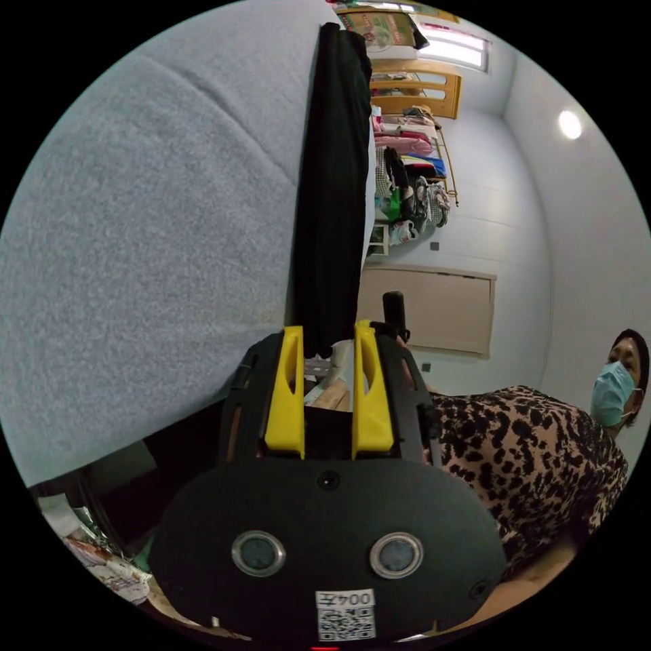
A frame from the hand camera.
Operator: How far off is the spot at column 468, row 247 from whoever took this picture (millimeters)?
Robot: Looking through the camera, the spot at column 468, row 247 is about 1831 millimeters away.
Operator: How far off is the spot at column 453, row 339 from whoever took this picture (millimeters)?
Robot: Looking through the camera, the spot at column 453, row 339 is about 2048 millimeters away.
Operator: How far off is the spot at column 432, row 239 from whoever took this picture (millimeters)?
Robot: Looking through the camera, the spot at column 432, row 239 is about 1977 millimeters away.
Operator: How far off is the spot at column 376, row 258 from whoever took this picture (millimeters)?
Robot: Looking through the camera, the spot at column 376, row 258 is about 2252 millimeters away.
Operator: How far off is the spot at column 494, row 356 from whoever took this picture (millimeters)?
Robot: Looking through the camera, the spot at column 494, row 356 is about 1873 millimeters away.
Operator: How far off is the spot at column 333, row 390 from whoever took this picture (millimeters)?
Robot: Looking through the camera, the spot at column 333, row 390 is about 1684 millimeters away.
